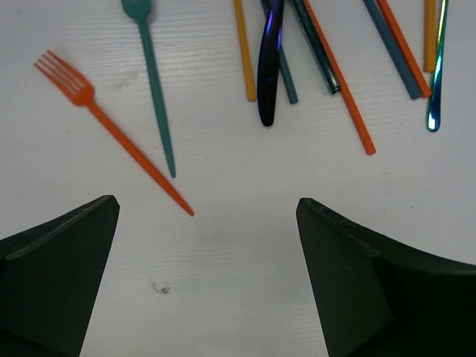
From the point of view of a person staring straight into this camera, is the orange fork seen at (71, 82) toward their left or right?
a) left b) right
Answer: b
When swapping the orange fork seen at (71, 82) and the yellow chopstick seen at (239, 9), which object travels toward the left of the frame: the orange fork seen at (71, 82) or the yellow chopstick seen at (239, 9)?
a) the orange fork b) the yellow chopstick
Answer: b
